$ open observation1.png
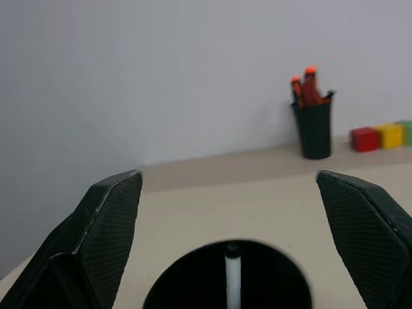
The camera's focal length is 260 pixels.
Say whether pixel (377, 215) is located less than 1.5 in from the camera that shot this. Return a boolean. false
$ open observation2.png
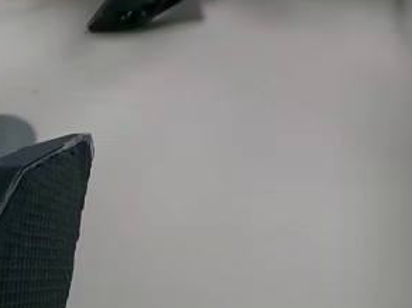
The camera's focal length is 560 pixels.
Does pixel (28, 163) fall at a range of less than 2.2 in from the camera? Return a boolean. false
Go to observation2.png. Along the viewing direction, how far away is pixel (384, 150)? 10.5 in from the camera.
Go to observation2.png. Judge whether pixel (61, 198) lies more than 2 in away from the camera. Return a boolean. true
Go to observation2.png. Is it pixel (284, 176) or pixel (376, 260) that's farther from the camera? Looks like pixel (284, 176).
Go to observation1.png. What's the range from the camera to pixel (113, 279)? The depth is 2.8 in.
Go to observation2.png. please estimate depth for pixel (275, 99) That's 11.8 in.
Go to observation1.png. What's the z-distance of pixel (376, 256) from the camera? Maybe 2.6 in.
